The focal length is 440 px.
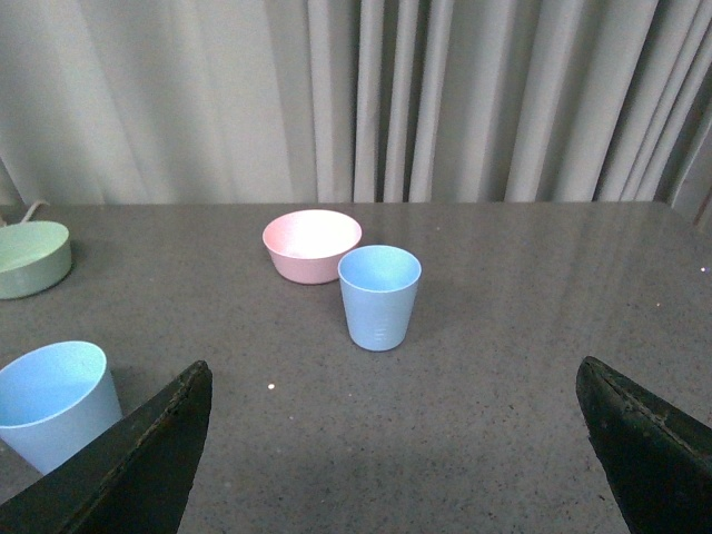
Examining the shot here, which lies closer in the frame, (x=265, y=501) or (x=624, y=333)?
(x=265, y=501)

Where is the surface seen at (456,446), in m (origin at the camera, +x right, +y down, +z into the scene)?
(0.078, 0.136, 0.344)

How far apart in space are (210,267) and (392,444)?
34.1 centimetres

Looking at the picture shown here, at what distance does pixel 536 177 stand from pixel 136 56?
0.621 meters

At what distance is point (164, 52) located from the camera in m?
0.613

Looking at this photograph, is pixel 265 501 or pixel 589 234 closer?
pixel 265 501

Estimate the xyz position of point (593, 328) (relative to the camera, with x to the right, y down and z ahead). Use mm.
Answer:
(250, 60, 464)

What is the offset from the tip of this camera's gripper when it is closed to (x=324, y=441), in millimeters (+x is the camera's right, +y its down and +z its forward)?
(-33, 111, 249)

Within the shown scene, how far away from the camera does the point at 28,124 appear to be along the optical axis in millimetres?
674

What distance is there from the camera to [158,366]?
0.419 m

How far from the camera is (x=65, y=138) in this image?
684mm

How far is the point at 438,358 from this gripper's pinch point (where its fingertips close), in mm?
340

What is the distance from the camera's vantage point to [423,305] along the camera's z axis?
1.643ft

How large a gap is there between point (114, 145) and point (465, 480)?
0.679 m

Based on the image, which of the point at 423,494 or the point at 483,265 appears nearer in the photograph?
the point at 423,494

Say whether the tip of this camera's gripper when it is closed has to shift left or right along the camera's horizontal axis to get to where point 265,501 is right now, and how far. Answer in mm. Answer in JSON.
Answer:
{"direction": "left", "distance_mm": 72}

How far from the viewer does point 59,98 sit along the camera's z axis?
64.7 centimetres

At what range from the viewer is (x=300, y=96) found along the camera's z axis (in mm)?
645

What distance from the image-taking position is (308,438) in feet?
1.149

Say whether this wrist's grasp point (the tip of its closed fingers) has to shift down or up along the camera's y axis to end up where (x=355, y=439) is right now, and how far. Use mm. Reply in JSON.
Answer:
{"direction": "down", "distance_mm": 110}

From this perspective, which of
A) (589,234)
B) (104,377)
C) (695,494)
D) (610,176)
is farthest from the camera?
(610,176)

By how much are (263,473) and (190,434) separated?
0.268m

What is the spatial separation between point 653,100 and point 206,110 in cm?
64.2

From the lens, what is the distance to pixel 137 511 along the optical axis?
71mm

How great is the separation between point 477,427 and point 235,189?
1.798 ft

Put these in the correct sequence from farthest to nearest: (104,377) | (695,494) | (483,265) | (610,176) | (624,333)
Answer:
(610,176), (483,265), (624,333), (104,377), (695,494)

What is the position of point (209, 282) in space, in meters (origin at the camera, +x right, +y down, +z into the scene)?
(-0.179, 0.012, 0.541)
